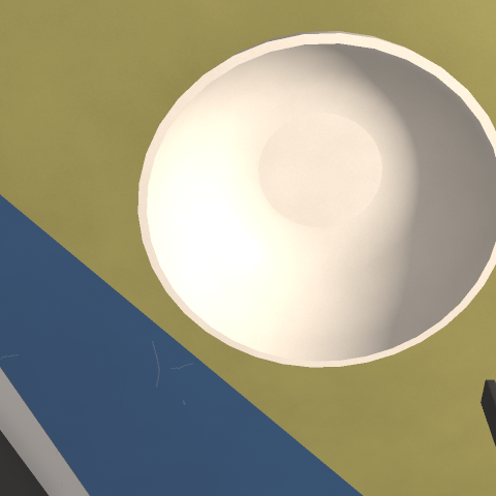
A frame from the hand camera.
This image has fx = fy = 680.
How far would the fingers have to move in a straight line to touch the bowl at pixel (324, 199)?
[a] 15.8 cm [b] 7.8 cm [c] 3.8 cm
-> a
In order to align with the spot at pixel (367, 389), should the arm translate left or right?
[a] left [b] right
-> b
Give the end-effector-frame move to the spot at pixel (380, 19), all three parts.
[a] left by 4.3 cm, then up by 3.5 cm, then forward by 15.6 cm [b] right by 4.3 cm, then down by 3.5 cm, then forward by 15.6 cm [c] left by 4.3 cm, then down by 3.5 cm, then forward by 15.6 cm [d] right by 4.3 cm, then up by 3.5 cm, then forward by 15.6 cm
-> d
